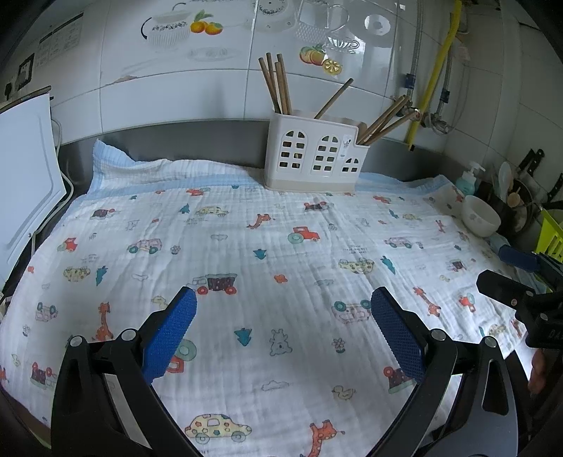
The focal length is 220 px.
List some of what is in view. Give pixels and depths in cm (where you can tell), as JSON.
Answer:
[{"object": "white plastic utensil holder", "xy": [313, 158], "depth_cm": 36.8}, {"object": "white appliance", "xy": [25, 176]}, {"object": "cartoon-print cloth", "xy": [267, 246], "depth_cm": 27.6}, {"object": "teal soap bottle", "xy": [468, 179]}, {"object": "white bowl", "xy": [480, 216]}]

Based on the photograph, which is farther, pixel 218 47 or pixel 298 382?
pixel 218 47

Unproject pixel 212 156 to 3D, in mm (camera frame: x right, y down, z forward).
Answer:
(-147, -147, 416)

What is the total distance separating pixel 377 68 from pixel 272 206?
1.382 ft

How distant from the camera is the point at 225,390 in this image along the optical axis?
13.3 centimetres

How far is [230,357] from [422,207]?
49.6 centimetres

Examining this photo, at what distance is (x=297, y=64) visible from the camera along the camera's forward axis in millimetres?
353

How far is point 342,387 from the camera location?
5.70 inches

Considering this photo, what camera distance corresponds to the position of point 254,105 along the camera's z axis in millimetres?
393

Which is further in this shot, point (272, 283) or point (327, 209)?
point (327, 209)

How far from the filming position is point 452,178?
1.766ft

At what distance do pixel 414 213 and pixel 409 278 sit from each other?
0.213 m

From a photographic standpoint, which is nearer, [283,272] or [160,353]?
[160,353]

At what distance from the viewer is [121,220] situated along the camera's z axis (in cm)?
27.2

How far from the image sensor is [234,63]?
1.068 feet

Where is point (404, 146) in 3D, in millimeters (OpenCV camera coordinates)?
(334, -222, 502)

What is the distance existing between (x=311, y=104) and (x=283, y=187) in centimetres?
20.3

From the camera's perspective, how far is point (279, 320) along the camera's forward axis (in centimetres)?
19.6
